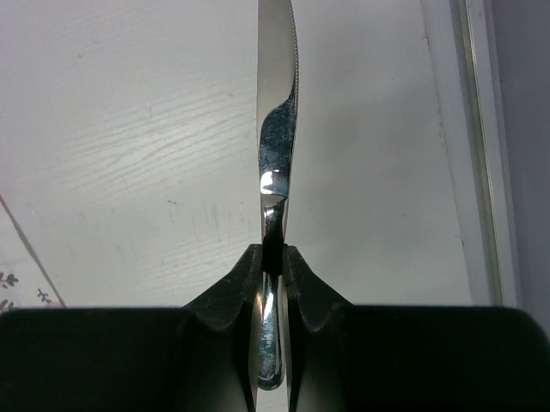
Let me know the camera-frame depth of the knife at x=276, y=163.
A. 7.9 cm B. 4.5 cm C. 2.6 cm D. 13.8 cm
D. 13.8 cm
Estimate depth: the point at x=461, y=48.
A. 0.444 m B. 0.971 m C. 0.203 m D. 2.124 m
C. 0.203 m
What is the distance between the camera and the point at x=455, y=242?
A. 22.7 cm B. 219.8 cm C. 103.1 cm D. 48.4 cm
A. 22.7 cm
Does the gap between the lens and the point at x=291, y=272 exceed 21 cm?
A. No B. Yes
A. No
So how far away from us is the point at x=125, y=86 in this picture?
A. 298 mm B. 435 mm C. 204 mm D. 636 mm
C. 204 mm
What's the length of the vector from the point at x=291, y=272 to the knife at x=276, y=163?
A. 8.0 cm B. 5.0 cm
B. 5.0 cm
